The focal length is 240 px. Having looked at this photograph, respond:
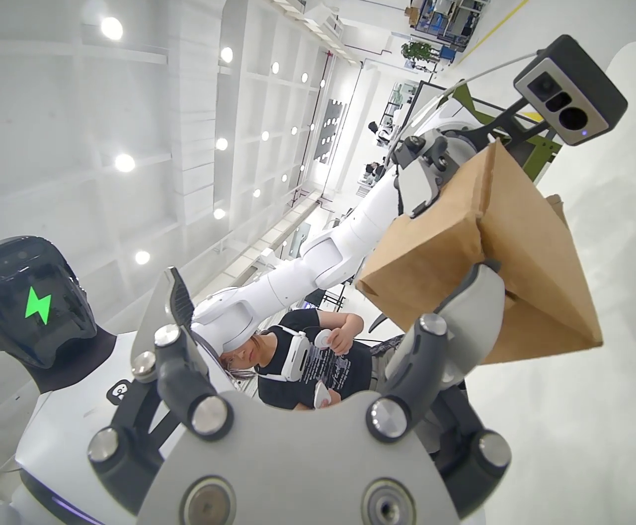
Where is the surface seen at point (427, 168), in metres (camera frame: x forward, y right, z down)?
(0.154, 0.080, -0.055)

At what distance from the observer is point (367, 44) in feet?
17.920

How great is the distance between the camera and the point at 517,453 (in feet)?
0.882

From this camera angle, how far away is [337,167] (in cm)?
673.1

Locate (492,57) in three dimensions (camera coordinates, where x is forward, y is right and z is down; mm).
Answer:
(2618, 2300, -2389)

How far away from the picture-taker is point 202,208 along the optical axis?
4713 millimetres

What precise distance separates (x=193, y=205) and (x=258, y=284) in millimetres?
4555

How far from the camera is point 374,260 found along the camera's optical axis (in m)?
0.141

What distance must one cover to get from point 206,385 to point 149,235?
15.855ft

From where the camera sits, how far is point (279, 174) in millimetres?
6498

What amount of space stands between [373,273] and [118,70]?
14.829 feet

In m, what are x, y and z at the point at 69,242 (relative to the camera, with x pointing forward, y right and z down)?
(3.214, -3.328, -0.136)

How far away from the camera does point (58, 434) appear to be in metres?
0.272

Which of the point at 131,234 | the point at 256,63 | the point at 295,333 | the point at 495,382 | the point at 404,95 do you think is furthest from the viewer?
the point at 404,95

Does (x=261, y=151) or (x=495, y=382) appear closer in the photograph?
(x=495, y=382)

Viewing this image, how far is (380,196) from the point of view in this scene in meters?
0.388

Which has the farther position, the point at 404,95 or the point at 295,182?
the point at 295,182

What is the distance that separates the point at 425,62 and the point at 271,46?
10.625ft

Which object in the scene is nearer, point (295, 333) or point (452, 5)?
point (295, 333)

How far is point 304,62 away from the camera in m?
5.618

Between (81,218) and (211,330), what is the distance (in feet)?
13.455

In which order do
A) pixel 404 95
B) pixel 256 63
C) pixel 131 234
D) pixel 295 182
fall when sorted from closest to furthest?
pixel 131 234 → pixel 256 63 → pixel 404 95 → pixel 295 182

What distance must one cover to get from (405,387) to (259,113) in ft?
19.166
